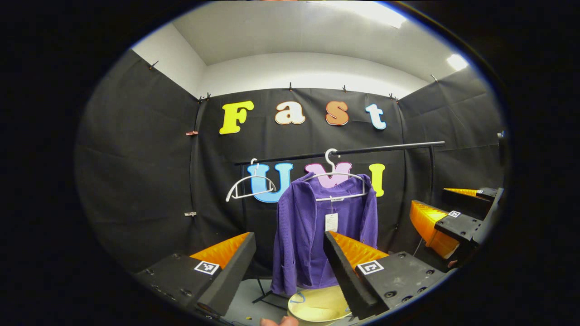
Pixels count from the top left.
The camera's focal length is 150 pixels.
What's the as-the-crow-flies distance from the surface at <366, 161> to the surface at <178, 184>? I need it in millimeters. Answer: It's about 1344 millimeters.
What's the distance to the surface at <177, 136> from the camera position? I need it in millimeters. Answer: Approximately 794 millimeters.
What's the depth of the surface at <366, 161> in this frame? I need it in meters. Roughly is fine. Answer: 0.93 meters from the camera.
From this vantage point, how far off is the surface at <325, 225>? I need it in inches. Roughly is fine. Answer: Depth: 19 inches.
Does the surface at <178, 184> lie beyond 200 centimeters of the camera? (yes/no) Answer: no
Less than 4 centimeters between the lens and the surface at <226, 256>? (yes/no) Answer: no
